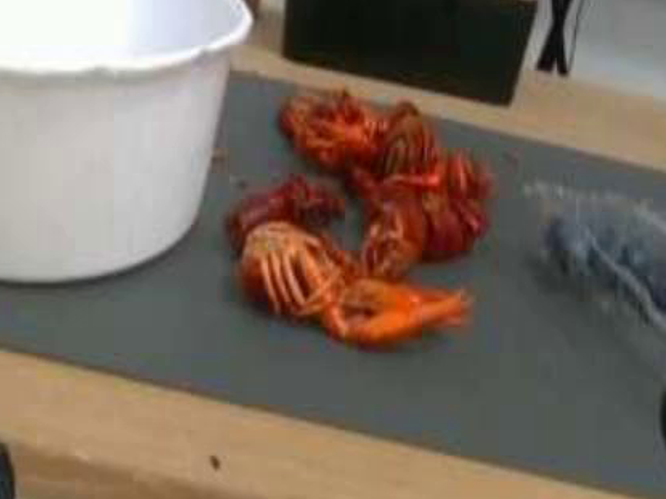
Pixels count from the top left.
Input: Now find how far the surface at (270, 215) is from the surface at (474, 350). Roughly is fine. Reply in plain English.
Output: approx 5 inches
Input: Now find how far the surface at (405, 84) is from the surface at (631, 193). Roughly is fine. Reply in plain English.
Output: approx 9 inches
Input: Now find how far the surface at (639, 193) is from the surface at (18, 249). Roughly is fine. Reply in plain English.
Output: approx 20 inches
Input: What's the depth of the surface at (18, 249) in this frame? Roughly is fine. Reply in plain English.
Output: 15 inches from the camera.
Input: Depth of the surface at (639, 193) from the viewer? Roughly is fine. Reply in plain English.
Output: Its depth is about 27 inches.
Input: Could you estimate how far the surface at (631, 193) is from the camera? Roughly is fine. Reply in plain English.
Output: 26 inches, roughly.
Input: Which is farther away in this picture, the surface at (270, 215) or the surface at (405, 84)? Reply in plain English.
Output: The surface at (405, 84) is farther.
